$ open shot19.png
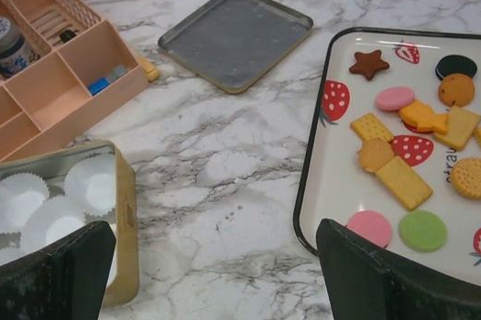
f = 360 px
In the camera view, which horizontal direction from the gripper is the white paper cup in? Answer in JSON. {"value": "left"}
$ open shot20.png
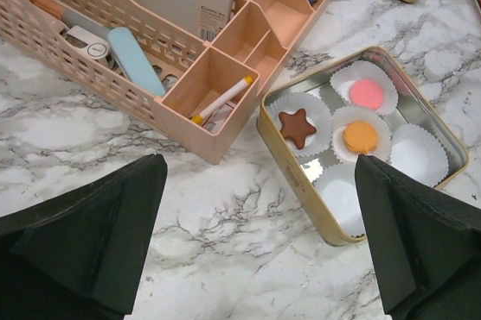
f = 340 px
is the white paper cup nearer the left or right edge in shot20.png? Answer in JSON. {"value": "right"}
